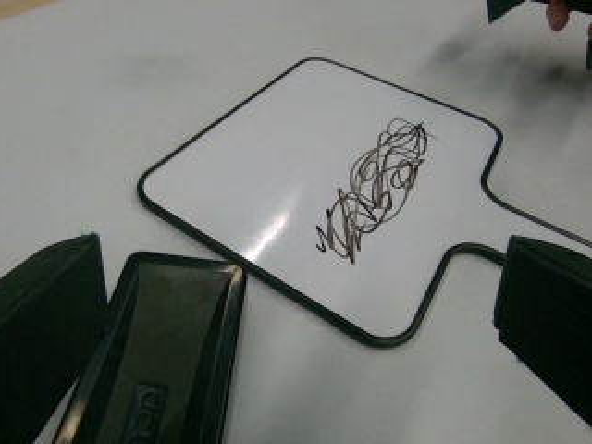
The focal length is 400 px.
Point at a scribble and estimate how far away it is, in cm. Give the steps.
Location: (383, 174)
Edges: (349, 175), (402, 206)
Size in pixels = sqrt((402 - 349)^2 + (206 - 175)^2) = 61 px
Physical size: about 3.5 cm
Distance from the camera = focal length * physical size / size in pixels = 400 * 3.5 / 61 = 23.0 cm
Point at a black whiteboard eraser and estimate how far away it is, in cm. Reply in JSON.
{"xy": [150, 393], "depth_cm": 12.7}
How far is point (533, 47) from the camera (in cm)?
38.3
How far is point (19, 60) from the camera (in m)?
0.31
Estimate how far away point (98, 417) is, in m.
0.12
